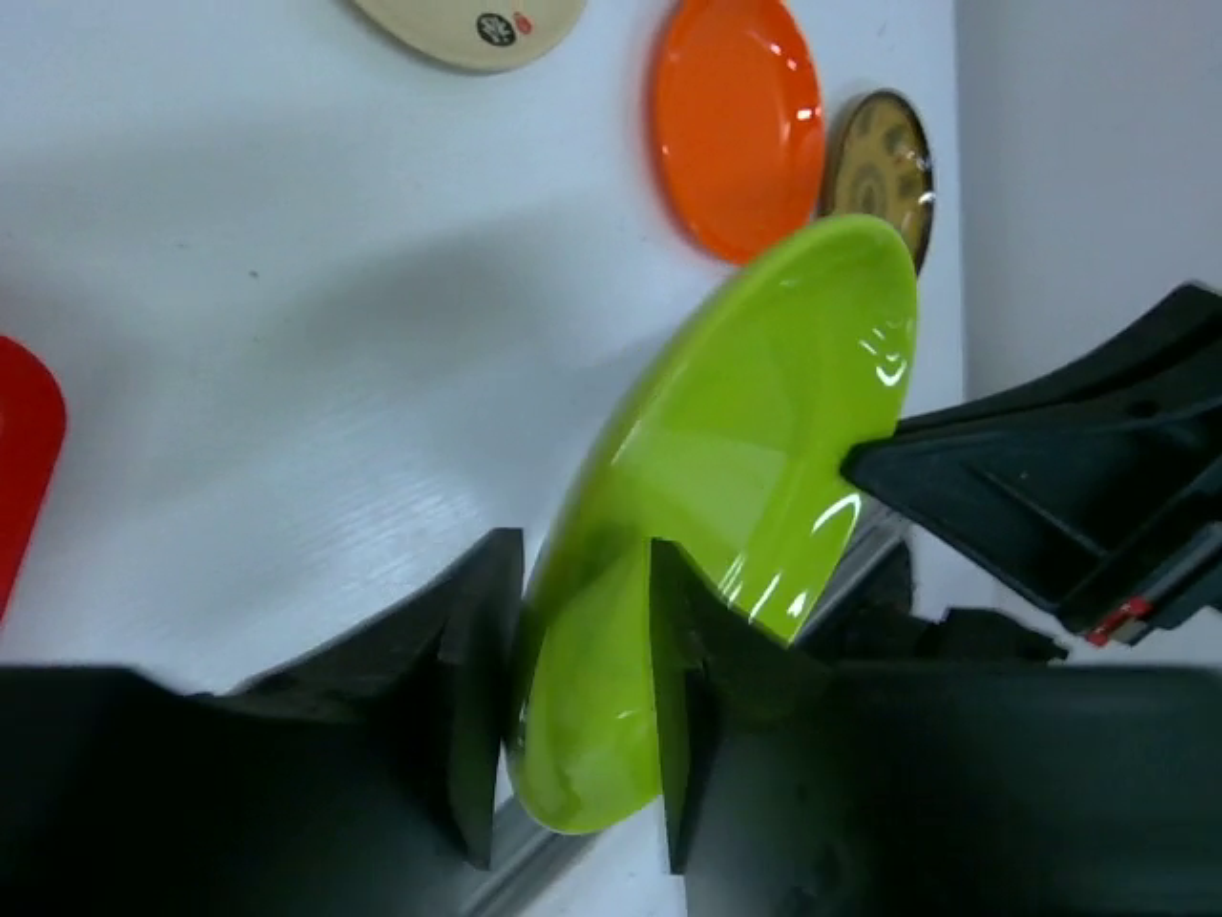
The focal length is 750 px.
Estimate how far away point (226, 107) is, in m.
0.250
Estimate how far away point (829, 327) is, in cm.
18.7
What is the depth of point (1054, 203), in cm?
63.9
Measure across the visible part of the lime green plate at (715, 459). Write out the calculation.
True span ≈ 13.9 cm
Edges: (554, 827), (860, 216)
Apparent span = √((860 - 554)² + (827 - 216)²) = 683 px
